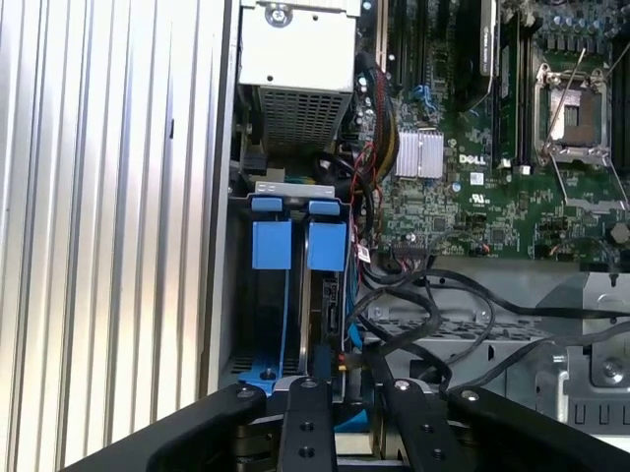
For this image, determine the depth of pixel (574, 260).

14.6 in

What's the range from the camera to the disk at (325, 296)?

8.6 in

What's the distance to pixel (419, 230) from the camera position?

14.1 in

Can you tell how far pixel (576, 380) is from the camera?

11.1 in

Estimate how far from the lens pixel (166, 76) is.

14.3 in

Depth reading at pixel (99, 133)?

13.8 in

